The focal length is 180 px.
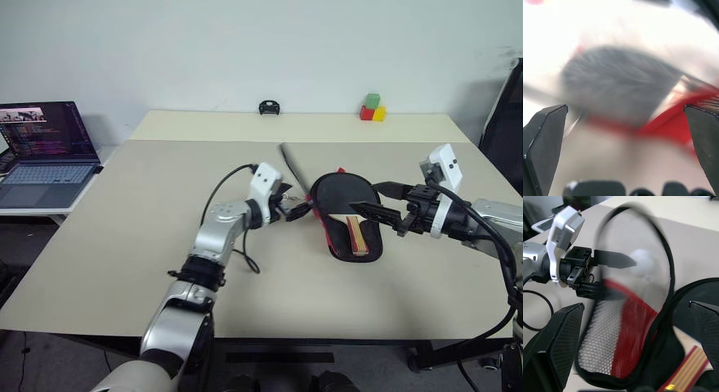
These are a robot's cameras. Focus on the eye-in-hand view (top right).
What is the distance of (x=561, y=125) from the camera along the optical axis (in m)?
0.091

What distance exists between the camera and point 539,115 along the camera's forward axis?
0.074m

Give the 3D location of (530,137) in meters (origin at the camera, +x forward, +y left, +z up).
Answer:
(0.063, 0.033, -0.014)

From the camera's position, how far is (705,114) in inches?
3.37

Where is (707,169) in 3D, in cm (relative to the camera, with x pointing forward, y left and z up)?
(8.2, -3.9, -3.2)

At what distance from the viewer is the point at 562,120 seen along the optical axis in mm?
93

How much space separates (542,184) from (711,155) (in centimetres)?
7.0

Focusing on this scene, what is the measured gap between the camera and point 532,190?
0.062m

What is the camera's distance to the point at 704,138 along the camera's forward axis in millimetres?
85

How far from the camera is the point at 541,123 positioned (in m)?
0.069

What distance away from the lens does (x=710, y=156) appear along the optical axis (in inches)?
3.14

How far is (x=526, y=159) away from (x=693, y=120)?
0.266 ft

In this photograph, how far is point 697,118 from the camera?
93 millimetres

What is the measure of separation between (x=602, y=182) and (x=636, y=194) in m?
0.012

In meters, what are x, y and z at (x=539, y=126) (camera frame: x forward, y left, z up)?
(0.067, 0.032, -0.011)
